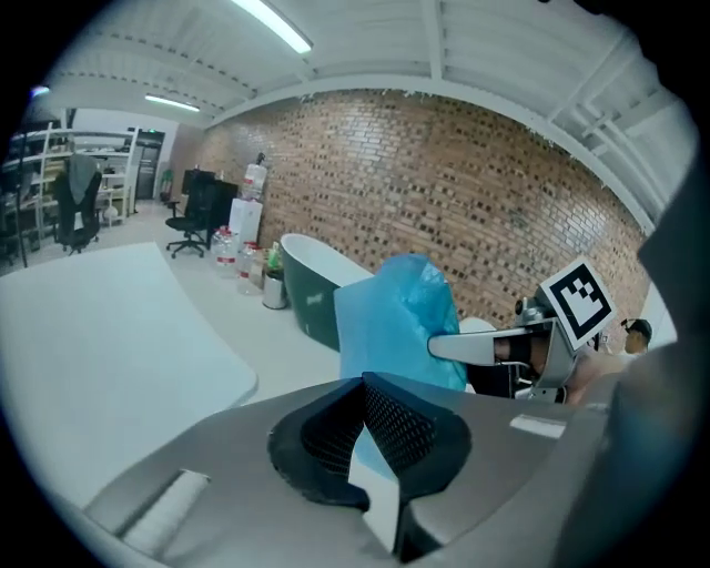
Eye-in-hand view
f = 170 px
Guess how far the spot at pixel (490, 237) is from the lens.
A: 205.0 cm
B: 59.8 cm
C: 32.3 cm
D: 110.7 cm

D

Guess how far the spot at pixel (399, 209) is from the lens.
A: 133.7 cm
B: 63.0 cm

A

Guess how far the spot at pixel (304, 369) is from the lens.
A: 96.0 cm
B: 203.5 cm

A

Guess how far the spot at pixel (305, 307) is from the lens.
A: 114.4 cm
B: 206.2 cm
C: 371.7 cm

A

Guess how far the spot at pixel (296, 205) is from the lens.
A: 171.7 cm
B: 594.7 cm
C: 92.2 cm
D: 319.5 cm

A

